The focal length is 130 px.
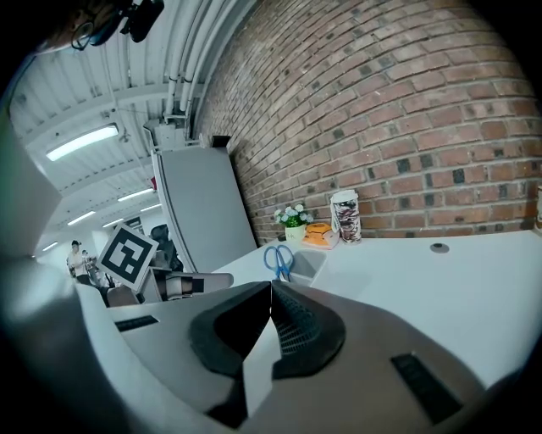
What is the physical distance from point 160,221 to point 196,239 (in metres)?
4.712

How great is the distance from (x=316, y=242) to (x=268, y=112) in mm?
703

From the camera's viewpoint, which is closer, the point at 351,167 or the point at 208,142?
the point at 351,167

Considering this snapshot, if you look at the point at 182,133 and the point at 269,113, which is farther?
the point at 182,133

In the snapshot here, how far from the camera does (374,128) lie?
0.961 ft

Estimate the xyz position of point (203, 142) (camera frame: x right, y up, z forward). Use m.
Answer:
(-0.789, 0.873, 1.268)

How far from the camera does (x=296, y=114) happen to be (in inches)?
18.70

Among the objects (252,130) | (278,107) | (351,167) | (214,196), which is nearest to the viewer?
(351,167)

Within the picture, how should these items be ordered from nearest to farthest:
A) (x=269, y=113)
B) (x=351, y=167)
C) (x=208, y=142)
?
(x=351, y=167) < (x=269, y=113) < (x=208, y=142)

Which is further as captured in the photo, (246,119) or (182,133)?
(182,133)

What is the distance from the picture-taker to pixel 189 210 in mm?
722

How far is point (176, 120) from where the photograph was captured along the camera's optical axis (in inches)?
54.18

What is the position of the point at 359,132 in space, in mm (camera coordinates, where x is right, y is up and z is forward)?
(297, 287, 334)

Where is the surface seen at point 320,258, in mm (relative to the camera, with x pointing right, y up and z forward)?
(109, -90, 267)

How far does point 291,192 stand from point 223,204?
1.620 feet

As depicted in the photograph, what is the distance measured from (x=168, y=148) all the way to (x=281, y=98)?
8.065 ft

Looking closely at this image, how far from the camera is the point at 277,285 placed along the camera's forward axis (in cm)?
9.7

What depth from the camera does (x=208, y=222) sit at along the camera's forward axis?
2.608 feet

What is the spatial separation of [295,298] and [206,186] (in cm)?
89.6

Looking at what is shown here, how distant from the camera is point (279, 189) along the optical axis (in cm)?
71.3

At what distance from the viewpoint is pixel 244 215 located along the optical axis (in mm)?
970

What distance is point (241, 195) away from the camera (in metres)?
1.081

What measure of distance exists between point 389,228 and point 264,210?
0.718m
